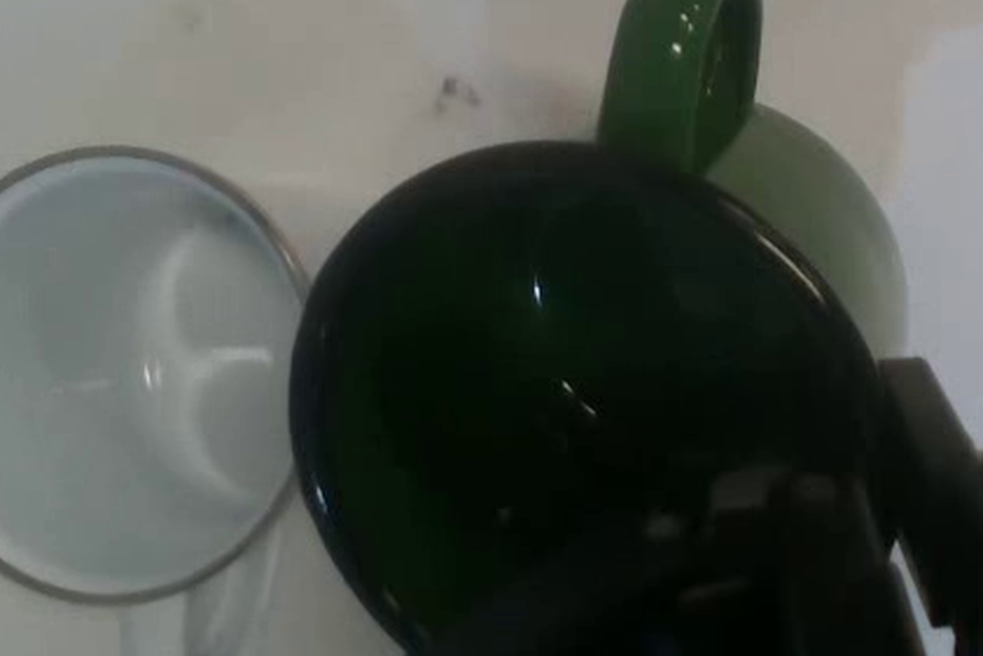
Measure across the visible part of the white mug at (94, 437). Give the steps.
Physical size: about 8.6 cm
Opposite edges: (83, 602), (116, 148)
Size in pixels = sqrt((116 - 83)^2 + (602 - 148)^2) = 455 px
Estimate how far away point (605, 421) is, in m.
0.23
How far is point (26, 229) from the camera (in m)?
0.29
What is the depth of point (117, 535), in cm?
30.1
